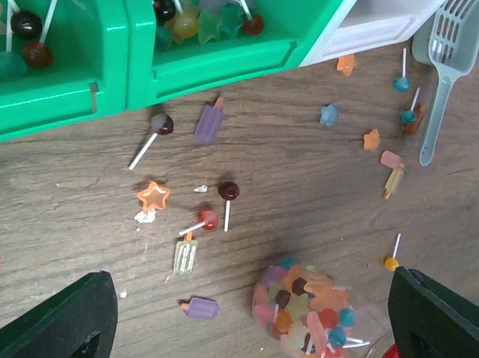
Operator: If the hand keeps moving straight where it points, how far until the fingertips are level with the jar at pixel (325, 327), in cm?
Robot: 11.6
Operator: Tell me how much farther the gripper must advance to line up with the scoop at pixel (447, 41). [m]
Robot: 0.336
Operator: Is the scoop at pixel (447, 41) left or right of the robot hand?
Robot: right
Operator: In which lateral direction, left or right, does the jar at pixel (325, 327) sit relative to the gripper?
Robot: right
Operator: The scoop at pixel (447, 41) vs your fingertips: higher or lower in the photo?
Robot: higher
